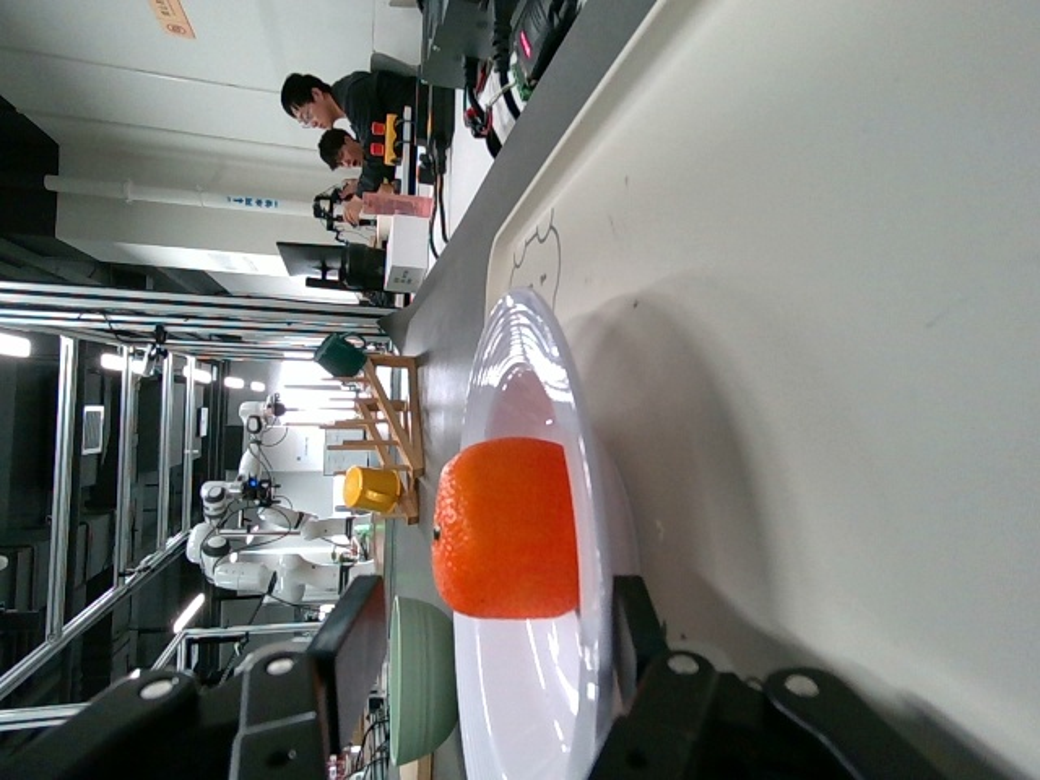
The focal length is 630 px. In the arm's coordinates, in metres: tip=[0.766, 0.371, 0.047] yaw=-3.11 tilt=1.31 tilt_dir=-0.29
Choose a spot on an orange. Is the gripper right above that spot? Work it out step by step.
Orange: pixel (504, 512)
Where the gripper would land: (676, 609)
Offset right in the image ~ -0.040 m
Offset up in the image ~ 0.029 m
Image right, in the arm's axes = (cos(yaw), sin(yaw)) = (cos(-3.11), sin(-3.11)) = (-1.000, -0.032)
Image up, in the arm's axes = (-sin(yaw), cos(yaw)) = (0.032, -1.000)
Move = offset right * image right + offset up * image up = -0.040 * (-1.000, -0.032) + 0.029 * (0.032, -1.000) = (0.041, -0.028) m
New position = tip + move = (0.766, 0.371) + (0.041, -0.028) = (0.807, 0.343) m
Length of the move = sqrt(0.041**2 + (-0.028)**2) = 0.050 m
Lined up (within 0.02 m)? 0.050 >= 0.02, so no
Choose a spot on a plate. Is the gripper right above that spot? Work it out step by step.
Plate: pixel (537, 678)
Where the gripper would land: (676, 609)
Offset right in the image ~ -0.120 m
Offset up in the image ~ -0.044 m
Image right, in the arm's axes = (cos(yaw), sin(yaw)) = (cos(-3.11), sin(-3.11)) = (-1.000, -0.032)
Image up, in the arm's axes = (-sin(yaw), cos(yaw)) = (0.032, -1.000)
Move = offset right * image right + offset up * image up = -0.120 * (-1.000, -0.032) + (-0.044) * (0.032, -1.000) = (0.119, 0.048) m
New position = tip + move = (0.766, 0.371) + (0.119, 0.048) = (0.885, 0.419) m
Length of the move = sqrt(0.119**2 + 0.048**2) = 0.128 m
Lined up (within 0.02 m)? 0.128 >= 0.02, so no
